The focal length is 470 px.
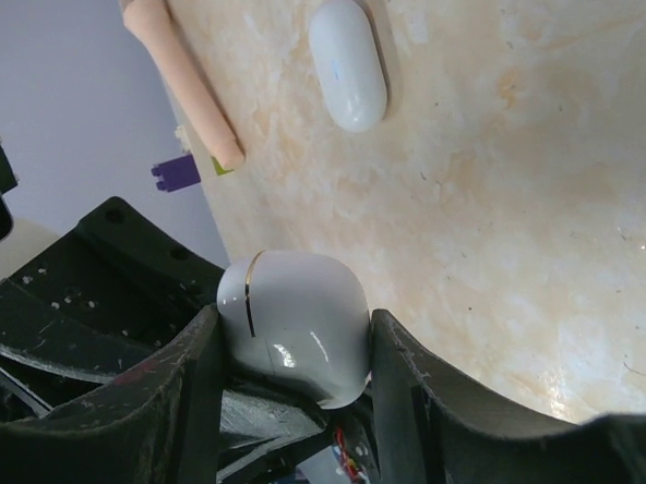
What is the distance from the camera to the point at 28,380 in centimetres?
16.0

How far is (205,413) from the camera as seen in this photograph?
99 mm

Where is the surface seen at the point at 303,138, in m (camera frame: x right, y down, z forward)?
(-0.014, -0.077, 0.355)

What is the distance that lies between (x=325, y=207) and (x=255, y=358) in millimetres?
245

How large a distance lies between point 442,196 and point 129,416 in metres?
0.203

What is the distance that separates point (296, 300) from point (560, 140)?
11.7 centimetres

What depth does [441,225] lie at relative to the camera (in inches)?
9.86

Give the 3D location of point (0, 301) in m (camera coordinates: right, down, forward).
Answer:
(-0.110, 0.020, 0.157)

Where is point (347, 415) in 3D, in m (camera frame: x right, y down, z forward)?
(0.025, 0.176, 0.474)

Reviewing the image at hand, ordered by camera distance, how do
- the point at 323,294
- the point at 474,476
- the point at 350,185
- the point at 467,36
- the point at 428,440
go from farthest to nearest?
the point at 350,185, the point at 467,36, the point at 323,294, the point at 428,440, the point at 474,476

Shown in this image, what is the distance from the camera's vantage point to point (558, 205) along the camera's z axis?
0.604 feet

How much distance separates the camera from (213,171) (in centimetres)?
52.6

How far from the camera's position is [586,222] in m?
0.176

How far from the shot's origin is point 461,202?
23.2 cm

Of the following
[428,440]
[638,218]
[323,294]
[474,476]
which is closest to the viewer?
[474,476]

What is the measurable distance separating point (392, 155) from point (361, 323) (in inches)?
6.04

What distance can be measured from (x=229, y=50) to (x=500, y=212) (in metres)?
0.302

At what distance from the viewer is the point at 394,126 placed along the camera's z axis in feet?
0.833

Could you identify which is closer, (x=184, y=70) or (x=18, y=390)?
(x=18, y=390)

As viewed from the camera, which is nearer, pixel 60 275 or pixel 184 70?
pixel 60 275

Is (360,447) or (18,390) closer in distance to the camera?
(18,390)

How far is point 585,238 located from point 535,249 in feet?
0.083

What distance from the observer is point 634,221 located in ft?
0.524
